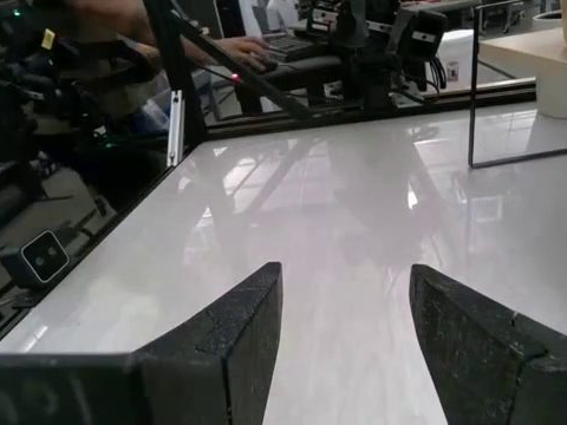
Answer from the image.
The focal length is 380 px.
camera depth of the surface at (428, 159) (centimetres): 51.5
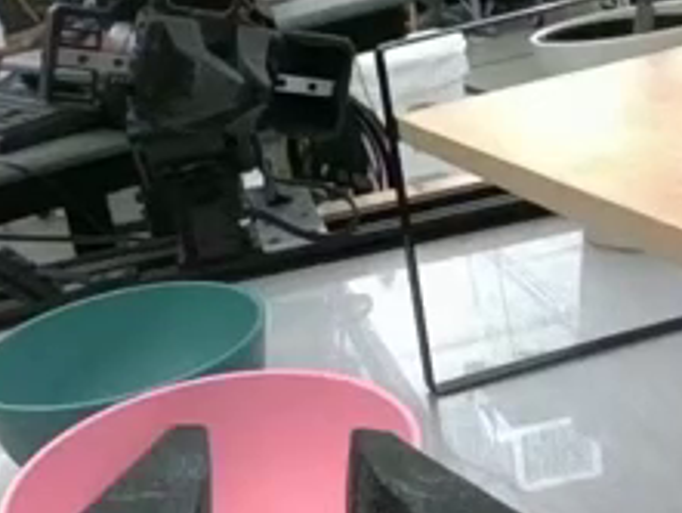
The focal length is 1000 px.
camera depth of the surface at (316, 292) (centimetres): 64.3
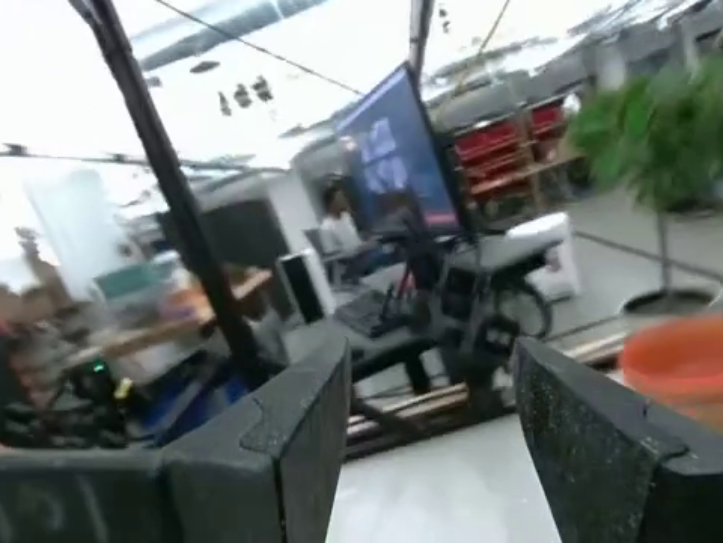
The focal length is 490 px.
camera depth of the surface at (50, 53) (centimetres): 415.7
